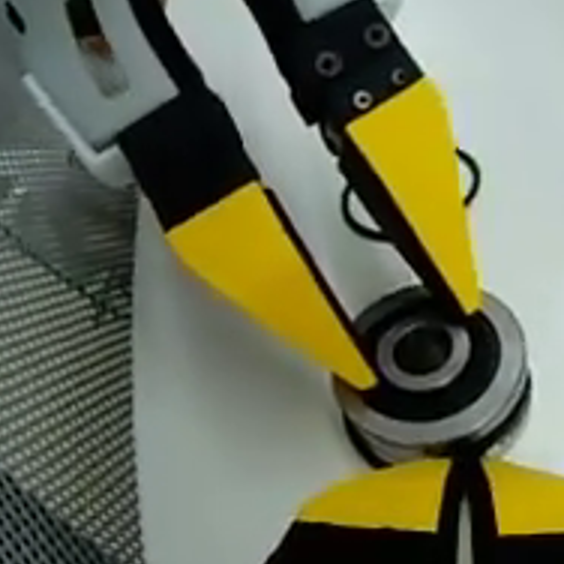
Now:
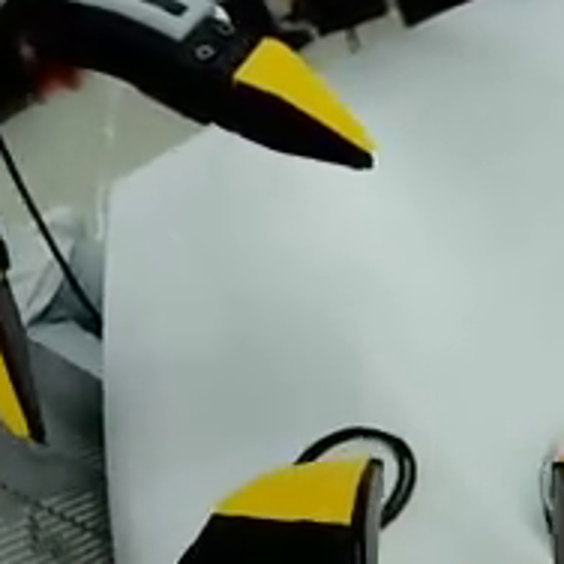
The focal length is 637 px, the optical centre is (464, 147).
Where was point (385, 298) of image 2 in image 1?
[456, 46]
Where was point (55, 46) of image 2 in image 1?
moved
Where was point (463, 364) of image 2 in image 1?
[529, 106]
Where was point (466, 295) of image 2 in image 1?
[538, 53]
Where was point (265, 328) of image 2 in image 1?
hidden
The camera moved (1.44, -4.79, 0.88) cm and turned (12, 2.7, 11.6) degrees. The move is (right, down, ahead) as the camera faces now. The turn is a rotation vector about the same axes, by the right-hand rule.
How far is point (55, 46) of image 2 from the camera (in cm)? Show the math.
In image 1: it moved, so can't triangulate
Depth: about 18.5 cm
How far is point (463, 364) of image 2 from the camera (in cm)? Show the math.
In image 1: (529, 106)
Lens distortion: too large to triangulate
Depth: about 21.7 cm
